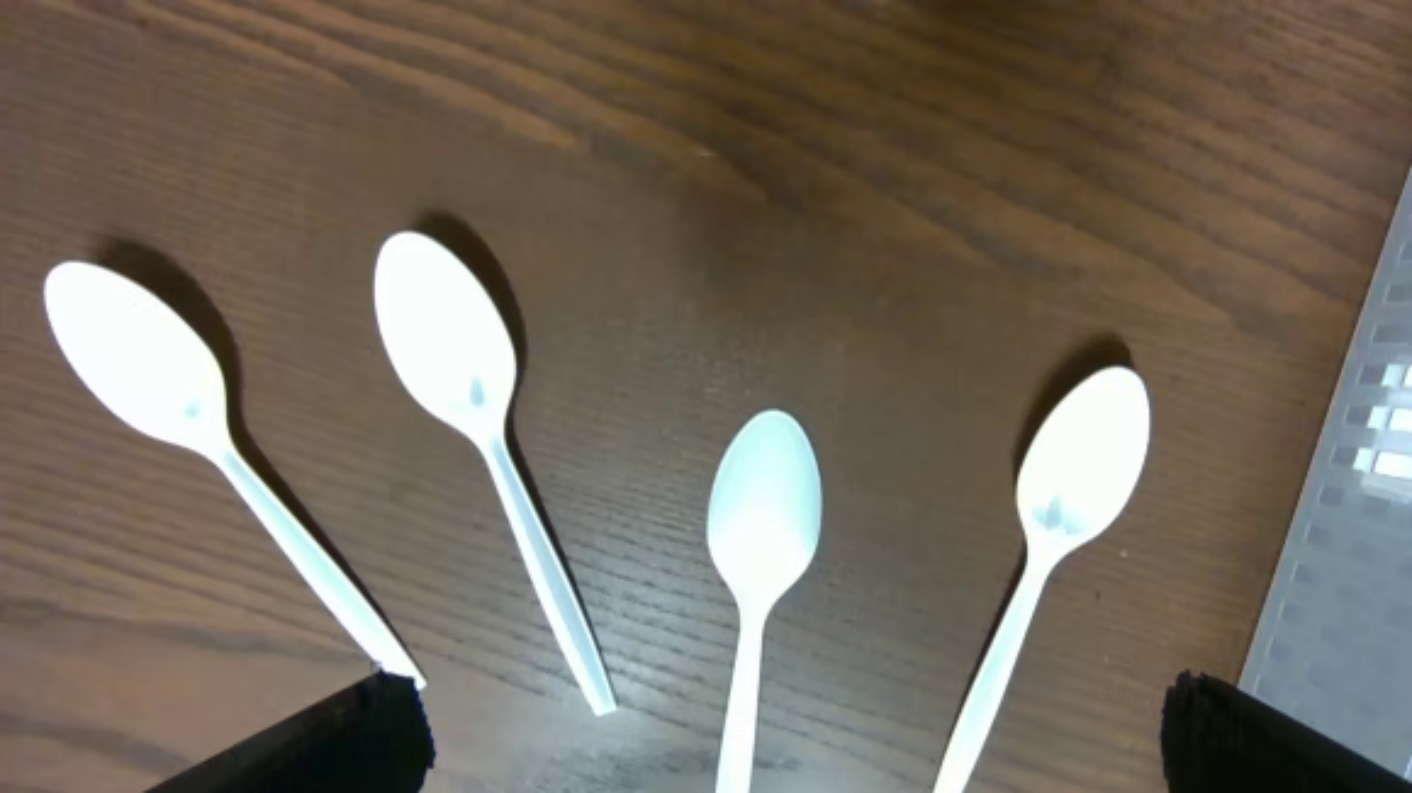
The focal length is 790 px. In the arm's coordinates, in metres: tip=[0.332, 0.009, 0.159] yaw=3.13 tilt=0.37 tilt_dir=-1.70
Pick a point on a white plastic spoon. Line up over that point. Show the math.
White plastic spoon: at (765, 502)
Where the gripper would land: (759, 499)
Gap right in the picture: about 0.003 m
Gap up in the picture: about -0.001 m
Picture right, in the arm's axes = (cos(yaw), sin(yaw)) = (cos(3.13), sin(3.13)) = (-1.000, 0.012)
Picture up, in the arm's axes = (-sin(yaw), cos(yaw)) = (-0.012, -1.000)
Move = gap right * picture right + gap up * picture up = 0.003 * (-1.000, 0.012) + (-0.001) * (-0.012, -1.000) = (-0.003, 0.001) m
Target = tip + move = (0.332, 0.009) + (-0.003, 0.001) = (0.329, 0.010) m
Distance to move = sqrt((-0.003)^2 + 0.001^2) = 0.003 m
Already lined up (within 0.02 m)? 0.003 < 0.02, so yes
